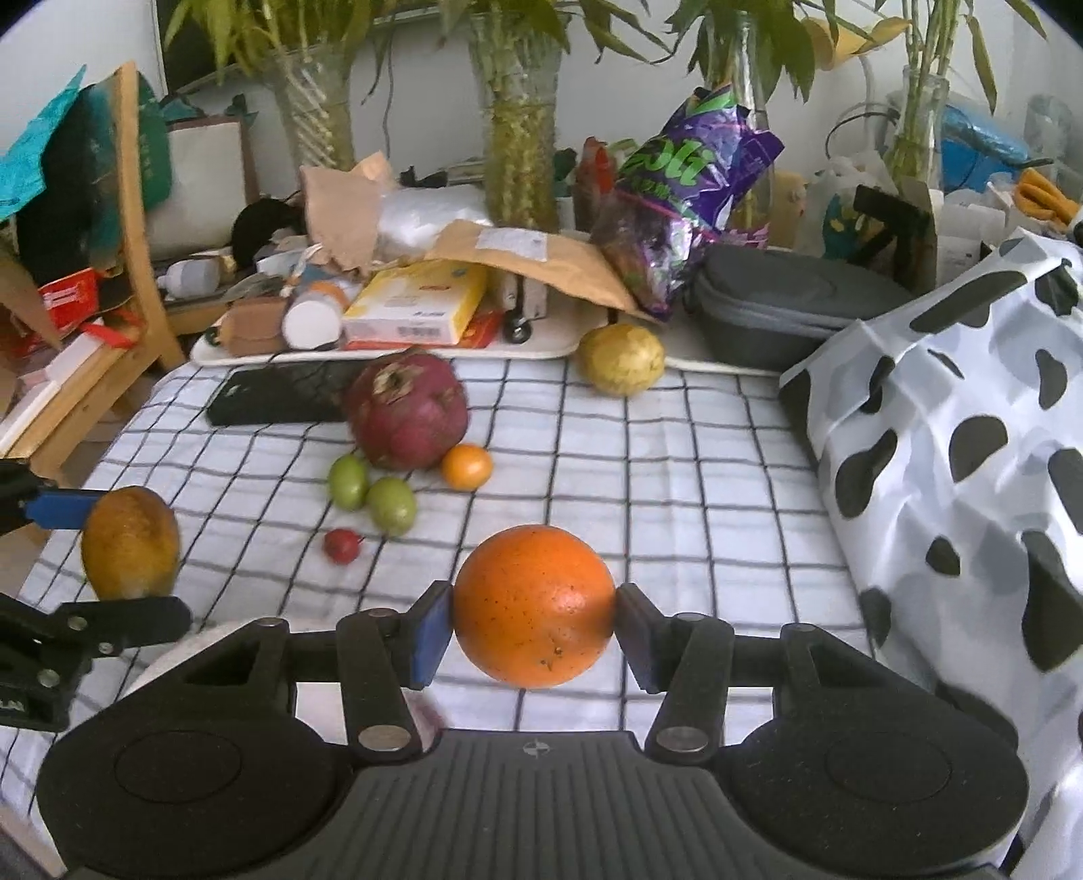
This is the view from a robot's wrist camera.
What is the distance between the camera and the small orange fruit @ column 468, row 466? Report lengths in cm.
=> about 29.9 centimeters
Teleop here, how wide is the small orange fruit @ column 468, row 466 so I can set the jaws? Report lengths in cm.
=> about 3.0 centimeters
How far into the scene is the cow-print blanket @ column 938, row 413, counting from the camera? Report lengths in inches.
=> about 9.2 inches
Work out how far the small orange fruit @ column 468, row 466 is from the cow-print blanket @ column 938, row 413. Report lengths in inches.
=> about 11.5 inches
